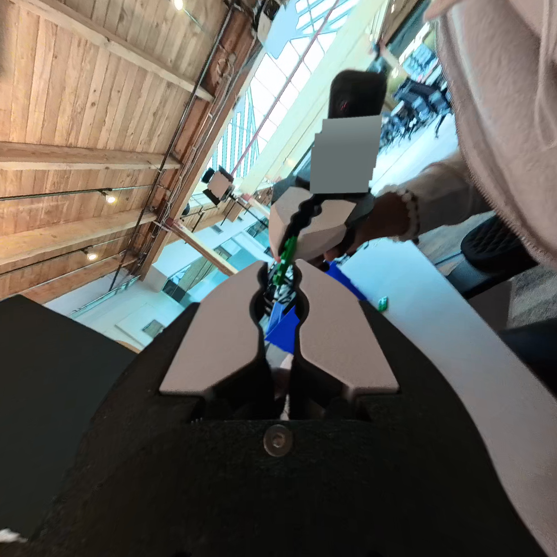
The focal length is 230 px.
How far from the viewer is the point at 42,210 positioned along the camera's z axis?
2989 millimetres

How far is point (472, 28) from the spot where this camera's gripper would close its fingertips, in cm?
20.8

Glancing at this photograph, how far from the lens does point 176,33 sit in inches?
111.74

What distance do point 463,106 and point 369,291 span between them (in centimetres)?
34.3

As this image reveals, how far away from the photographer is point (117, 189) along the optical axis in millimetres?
3749

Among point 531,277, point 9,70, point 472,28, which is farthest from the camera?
point 9,70

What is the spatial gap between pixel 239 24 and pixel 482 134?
4.776 metres

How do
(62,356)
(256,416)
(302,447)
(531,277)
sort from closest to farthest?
(302,447)
(256,416)
(62,356)
(531,277)

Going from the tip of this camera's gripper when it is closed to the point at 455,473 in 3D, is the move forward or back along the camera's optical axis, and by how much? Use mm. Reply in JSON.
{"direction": "back", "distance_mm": 97}

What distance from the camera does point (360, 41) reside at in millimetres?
4696

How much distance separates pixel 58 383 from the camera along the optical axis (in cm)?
41.6

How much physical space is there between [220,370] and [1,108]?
11.205 ft

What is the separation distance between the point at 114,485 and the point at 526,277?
148.3cm

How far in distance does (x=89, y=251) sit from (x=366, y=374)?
5.533 m

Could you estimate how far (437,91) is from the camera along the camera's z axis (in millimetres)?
2672

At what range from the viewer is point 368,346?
7.5 cm

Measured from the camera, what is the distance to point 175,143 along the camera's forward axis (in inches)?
167.95

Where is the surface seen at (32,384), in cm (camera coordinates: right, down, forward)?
(-42.2, 18.2, 40.1)

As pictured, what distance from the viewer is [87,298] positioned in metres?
4.686

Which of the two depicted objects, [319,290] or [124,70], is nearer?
[319,290]

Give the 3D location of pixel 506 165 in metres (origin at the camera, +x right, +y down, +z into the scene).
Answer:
(0.174, -0.087, 0.179)

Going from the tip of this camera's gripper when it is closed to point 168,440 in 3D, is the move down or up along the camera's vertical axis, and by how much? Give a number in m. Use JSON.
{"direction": "down", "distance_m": 0.044}

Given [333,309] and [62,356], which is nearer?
[333,309]

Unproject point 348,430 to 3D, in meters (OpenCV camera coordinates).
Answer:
(0.015, 0.033, 0.051)

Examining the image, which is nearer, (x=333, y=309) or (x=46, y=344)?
(x=333, y=309)

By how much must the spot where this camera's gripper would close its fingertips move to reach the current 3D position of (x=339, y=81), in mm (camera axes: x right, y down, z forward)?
(48, -146, 40)

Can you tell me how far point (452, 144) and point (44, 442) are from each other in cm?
408.8
